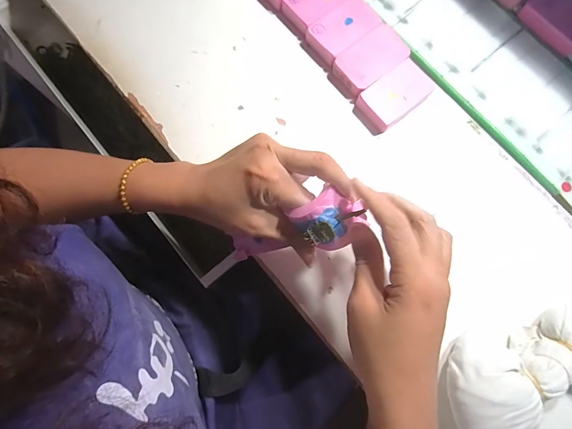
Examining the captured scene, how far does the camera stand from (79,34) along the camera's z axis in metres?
0.358

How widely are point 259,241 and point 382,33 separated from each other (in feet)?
0.803

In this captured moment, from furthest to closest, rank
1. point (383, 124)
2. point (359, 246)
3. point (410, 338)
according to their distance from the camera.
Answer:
point (383, 124) → point (359, 246) → point (410, 338)

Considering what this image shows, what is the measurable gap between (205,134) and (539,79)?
0.352 m

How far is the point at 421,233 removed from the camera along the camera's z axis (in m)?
0.232

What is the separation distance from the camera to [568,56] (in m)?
0.368

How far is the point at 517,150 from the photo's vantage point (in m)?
0.344

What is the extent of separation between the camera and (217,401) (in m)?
0.375

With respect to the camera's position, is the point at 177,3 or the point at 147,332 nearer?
the point at 147,332

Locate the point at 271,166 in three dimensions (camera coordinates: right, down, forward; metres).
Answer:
(-0.010, -0.034, 0.241)

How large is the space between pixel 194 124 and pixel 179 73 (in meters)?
0.061

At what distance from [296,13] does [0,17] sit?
37.7 centimetres

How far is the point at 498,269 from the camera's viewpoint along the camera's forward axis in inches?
13.36

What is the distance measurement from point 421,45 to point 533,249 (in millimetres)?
235

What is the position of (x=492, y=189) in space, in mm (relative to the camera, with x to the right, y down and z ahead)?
(212, -26, 353)

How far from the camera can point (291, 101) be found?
1.164 ft

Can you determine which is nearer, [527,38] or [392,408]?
[392,408]

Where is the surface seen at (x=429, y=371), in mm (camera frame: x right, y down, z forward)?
(86, 95, 211)

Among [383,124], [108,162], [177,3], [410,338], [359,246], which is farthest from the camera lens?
[177,3]

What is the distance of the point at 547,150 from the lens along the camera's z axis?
0.340m

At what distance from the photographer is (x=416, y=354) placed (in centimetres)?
20.4

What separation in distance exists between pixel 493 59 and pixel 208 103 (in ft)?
0.995

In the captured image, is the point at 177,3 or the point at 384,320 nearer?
the point at 384,320
